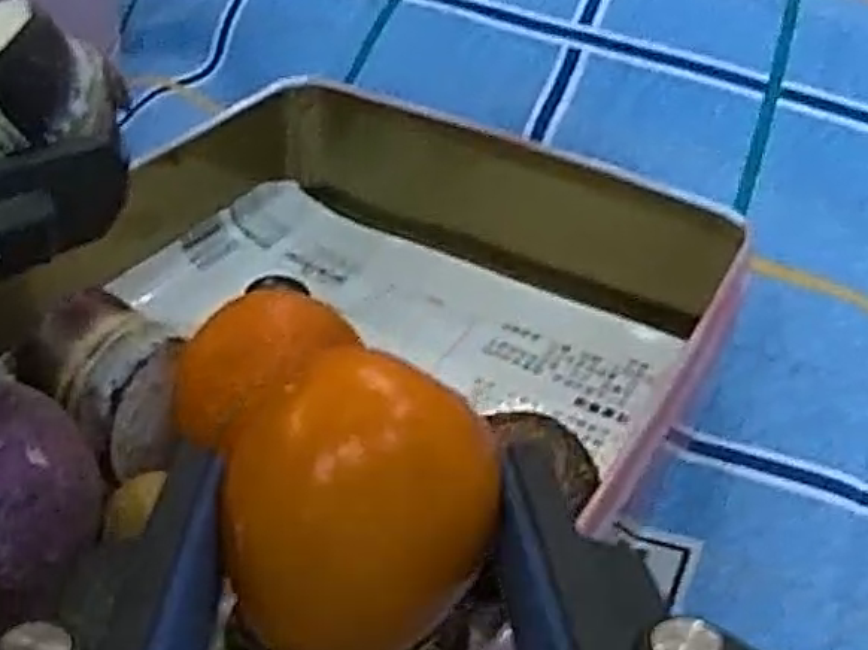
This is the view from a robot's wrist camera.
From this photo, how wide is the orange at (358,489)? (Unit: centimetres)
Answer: roughly 3.4cm
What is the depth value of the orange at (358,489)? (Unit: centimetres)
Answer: roughly 10.0cm
